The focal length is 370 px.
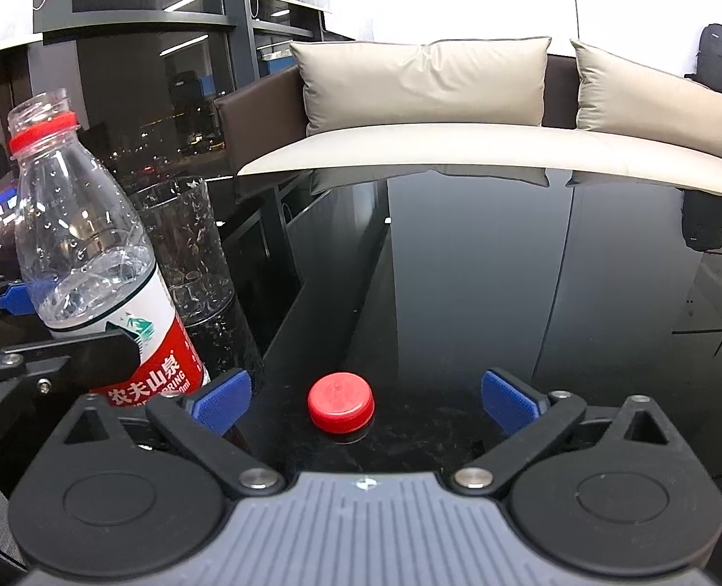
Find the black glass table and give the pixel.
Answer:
(493, 281)

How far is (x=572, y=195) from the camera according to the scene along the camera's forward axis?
0.557 meters

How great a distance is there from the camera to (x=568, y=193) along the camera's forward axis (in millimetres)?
563

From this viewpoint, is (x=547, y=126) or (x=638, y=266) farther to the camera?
(x=547, y=126)

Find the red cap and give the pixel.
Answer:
(340,402)

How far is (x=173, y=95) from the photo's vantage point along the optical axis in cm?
188.1

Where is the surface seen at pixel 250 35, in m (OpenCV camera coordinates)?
(-0.879, -2.010, 2.238)

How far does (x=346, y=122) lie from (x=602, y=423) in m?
1.476

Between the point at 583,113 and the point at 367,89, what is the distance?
91.1cm

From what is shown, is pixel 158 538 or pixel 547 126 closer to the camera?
pixel 158 538

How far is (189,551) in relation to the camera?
40 mm

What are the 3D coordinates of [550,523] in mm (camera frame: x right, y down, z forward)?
(29, 36, 43)

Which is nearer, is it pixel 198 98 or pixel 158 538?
pixel 158 538

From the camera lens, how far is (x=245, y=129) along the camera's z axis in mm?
1020

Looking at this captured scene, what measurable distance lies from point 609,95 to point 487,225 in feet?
4.081

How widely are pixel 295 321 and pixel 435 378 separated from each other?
0.141 m

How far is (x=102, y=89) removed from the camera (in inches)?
51.62

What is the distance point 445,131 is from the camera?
112.8 centimetres

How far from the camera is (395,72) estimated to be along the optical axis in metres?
1.209
